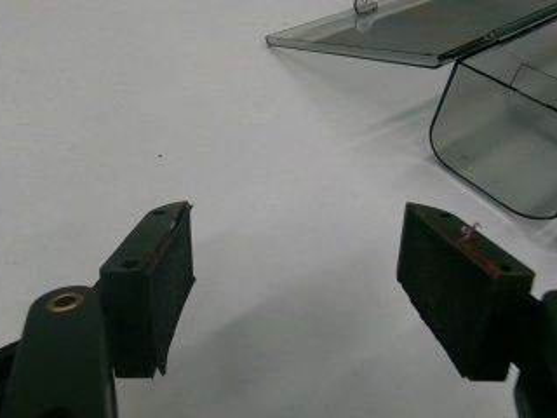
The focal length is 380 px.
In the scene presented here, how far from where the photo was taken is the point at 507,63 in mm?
178

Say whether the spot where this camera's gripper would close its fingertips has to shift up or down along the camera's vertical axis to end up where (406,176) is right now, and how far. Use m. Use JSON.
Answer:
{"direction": "up", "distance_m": 0.021}

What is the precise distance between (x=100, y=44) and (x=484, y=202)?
0.23 metres

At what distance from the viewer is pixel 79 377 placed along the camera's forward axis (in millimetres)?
50

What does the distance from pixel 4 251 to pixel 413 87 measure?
0.21 meters

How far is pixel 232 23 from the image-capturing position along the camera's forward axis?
0.25 meters

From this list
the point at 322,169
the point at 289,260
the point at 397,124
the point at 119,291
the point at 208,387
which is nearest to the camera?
the point at 119,291

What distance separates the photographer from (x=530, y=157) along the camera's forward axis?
17.5cm

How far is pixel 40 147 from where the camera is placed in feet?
0.55

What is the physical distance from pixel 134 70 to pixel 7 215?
111 mm

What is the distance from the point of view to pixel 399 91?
210 mm

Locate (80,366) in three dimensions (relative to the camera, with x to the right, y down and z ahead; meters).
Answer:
(-0.028, 0.022, 0.052)

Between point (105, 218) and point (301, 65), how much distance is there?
144 mm

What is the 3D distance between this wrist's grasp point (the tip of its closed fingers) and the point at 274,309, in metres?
0.03

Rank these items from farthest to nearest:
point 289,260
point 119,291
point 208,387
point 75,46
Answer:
point 75,46 → point 289,260 → point 208,387 → point 119,291

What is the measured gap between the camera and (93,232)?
0.14 m

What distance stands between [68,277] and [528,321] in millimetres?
128

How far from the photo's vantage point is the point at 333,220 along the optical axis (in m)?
0.15

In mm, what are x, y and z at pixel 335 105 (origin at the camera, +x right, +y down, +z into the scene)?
(29, -54, 198)

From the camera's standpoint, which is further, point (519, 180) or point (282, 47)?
point (282, 47)

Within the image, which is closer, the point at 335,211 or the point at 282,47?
the point at 335,211

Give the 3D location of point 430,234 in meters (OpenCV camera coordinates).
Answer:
(0.034, 0.006, 0.085)

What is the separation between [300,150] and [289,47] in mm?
86

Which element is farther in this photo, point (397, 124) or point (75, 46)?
point (75, 46)

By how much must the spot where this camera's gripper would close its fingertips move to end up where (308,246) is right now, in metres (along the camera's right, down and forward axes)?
(0.007, 0.006, 0.025)

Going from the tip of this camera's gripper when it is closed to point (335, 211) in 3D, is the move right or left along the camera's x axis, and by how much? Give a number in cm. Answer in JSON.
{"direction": "right", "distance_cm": 1.8}

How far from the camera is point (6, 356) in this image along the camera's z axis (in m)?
0.06
